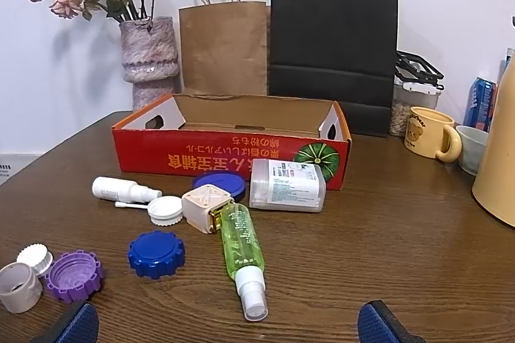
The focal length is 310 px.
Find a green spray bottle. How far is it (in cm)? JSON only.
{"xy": [243, 249], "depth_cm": 25.7}
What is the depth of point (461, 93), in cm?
56.6
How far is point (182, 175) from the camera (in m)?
0.432
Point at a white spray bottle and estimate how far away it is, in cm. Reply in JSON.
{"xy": [125, 190], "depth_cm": 36.1}
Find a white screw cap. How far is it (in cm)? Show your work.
Position in the image: (164, 210)
Edges: (147, 212), (182, 210)
Size in the image = √((182 - 147)² + (212 - 210)²) = 35 px
Actual size ≈ 3.9 cm
Depth = focal length × actual size / size in the image = 310 × 3.9 / 35 = 34.5 cm
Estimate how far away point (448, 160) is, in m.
0.453
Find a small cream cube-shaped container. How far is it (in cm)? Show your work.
Position in the image: (207, 207)
Edges: (191, 225), (215, 185)
Size in the image = √((215 - 191)² + (225 - 185)²) = 47 px
Actual size ≈ 4.9 cm
Depth = focal length × actual size / size in the image = 310 × 4.9 / 47 = 32.3 cm
